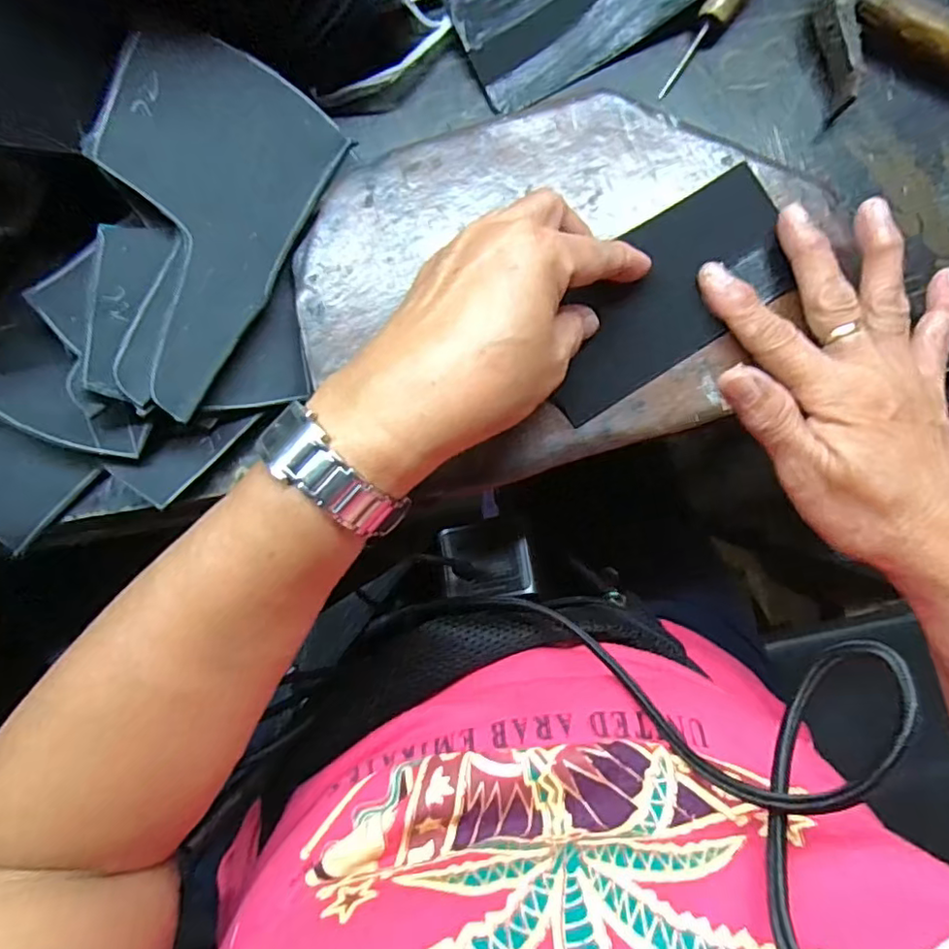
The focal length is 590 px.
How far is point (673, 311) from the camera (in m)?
0.284
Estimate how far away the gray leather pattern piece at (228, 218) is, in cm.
26.4
